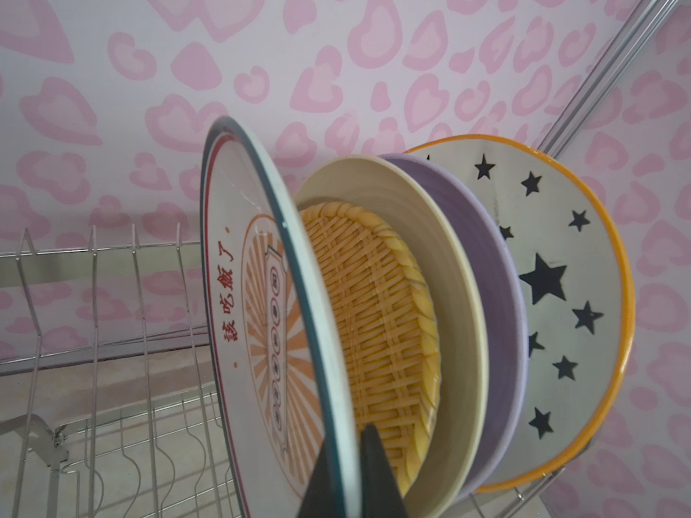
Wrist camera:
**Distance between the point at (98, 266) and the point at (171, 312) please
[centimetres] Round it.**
36

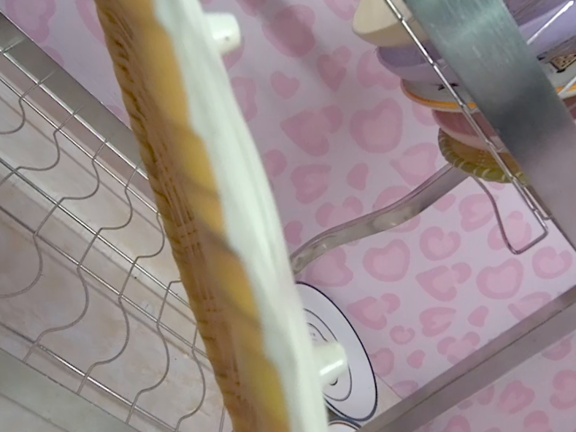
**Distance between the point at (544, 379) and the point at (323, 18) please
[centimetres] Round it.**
58

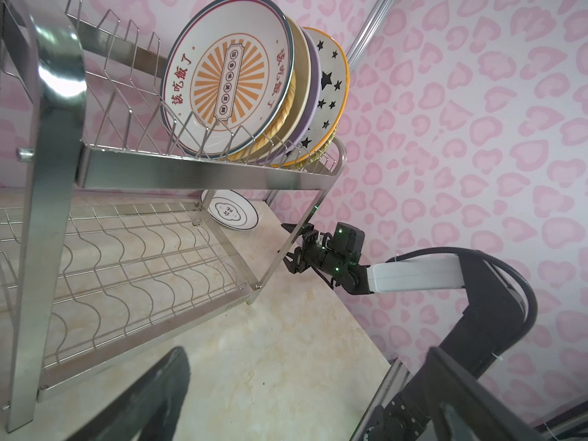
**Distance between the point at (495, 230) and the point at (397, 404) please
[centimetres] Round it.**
48

